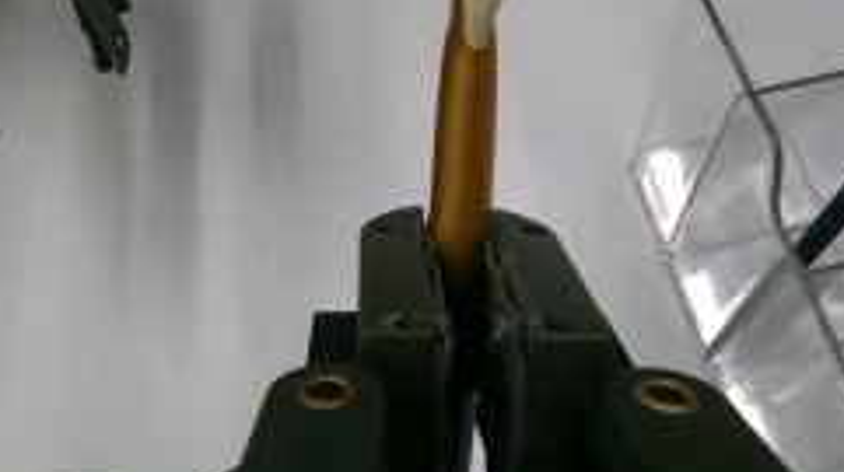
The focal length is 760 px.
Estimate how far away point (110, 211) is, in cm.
30.5
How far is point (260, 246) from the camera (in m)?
0.29
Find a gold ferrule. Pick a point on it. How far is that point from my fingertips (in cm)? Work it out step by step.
Where the fingertips would meet: at (433, 271), depth ≈ 11.2 cm
Gold ferrule: at (460, 218), depth ≈ 9.7 cm
Forward = object depth - fingertip depth = 9.7 - 11.2 = -1.5 cm
Right of the fingertips ≈ 0.2 cm
Down from the fingertips ≈ -0.8 cm
Distance = √(forward² + right² + down²) = √((-1.5)² + 0.2² + (-0.8)²) = 1.7 cm
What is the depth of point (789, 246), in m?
0.17
